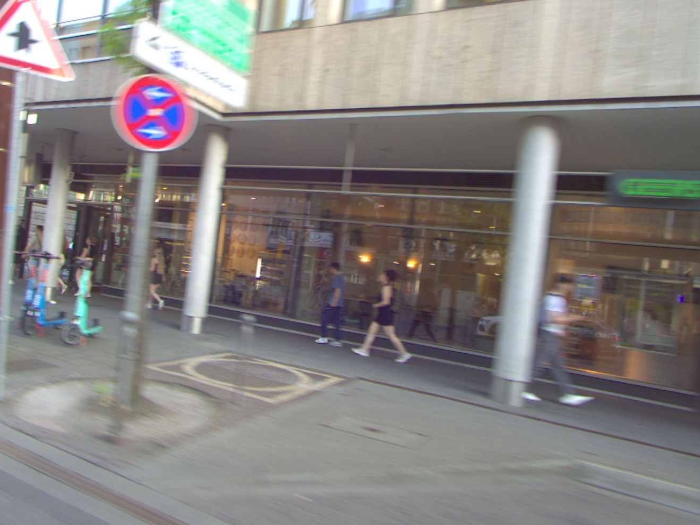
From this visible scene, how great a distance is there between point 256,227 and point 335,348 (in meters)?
8.48

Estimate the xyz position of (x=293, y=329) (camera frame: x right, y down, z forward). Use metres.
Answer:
(-1.34, 1.53, 12.34)

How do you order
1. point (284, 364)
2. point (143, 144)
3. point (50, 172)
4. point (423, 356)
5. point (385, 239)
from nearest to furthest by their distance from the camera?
point (143, 144), point (284, 364), point (423, 356), point (50, 172), point (385, 239)

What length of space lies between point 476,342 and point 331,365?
220 inches

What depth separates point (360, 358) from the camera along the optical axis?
973 cm

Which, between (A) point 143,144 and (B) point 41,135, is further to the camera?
(B) point 41,135

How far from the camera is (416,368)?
951 centimetres

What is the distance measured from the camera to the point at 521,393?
741 cm

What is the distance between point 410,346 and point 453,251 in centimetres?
551

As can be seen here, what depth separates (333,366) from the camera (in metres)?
8.21

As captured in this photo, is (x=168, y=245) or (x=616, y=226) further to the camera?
(x=168, y=245)

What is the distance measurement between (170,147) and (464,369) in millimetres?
7897

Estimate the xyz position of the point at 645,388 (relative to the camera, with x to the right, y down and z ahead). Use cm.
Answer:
(502, 209, 960)

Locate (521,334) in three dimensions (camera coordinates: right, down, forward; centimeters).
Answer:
(226, 93, 733)

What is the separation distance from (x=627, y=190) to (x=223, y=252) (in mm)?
13914

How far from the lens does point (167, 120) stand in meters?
4.12

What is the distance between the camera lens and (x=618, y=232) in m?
9.98

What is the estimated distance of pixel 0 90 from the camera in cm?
583

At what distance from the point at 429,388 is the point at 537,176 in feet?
10.4

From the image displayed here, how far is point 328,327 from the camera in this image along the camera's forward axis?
424 inches

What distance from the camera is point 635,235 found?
987cm

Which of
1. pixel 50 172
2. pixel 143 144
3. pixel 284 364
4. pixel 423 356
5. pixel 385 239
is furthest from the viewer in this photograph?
pixel 385 239

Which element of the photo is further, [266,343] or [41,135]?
[41,135]
